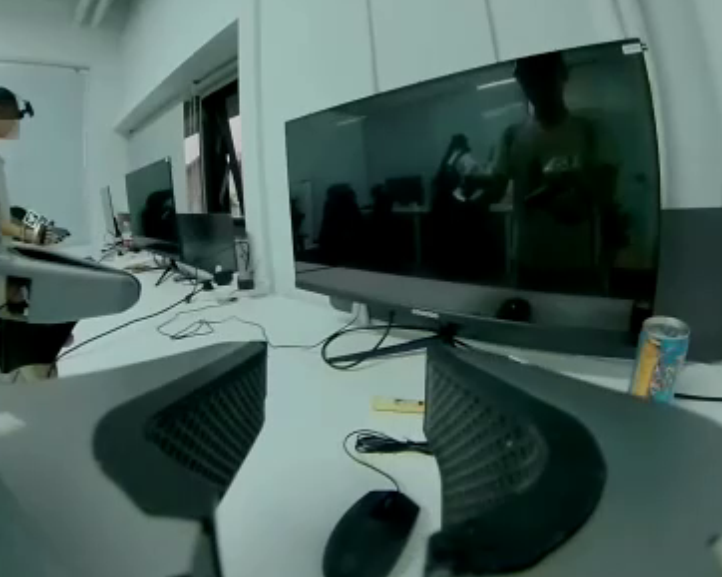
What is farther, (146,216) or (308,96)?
(146,216)

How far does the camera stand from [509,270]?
385 millimetres

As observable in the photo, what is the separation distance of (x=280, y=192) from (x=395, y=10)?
0.635m

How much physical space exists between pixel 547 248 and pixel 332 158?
373 mm

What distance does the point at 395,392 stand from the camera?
479 mm

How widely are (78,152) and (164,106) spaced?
1.076 m

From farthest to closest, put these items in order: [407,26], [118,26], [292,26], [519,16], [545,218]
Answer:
[118,26] → [292,26] → [407,26] → [519,16] → [545,218]

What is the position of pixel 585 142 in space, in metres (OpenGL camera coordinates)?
(0.263, 0.149, -0.275)

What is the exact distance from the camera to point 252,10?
2.362ft

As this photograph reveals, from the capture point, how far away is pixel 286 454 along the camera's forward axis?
1.228 ft

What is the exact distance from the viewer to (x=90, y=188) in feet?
6.332

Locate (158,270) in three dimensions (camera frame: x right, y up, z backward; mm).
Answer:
(-877, 35, -1170)

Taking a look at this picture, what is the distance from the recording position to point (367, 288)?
0.541 metres

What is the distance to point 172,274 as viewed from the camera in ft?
3.698

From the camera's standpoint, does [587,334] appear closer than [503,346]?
Yes

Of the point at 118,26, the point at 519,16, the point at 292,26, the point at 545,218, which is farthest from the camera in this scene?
the point at 118,26

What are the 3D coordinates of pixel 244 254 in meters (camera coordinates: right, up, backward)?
(-0.399, 0.104, -0.990)

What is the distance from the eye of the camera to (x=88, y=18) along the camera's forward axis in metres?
1.293

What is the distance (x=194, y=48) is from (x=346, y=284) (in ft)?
4.453

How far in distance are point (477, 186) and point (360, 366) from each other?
0.360 meters

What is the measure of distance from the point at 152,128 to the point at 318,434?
239.7cm

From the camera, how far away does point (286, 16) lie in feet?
2.225

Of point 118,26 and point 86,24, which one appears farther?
point 118,26
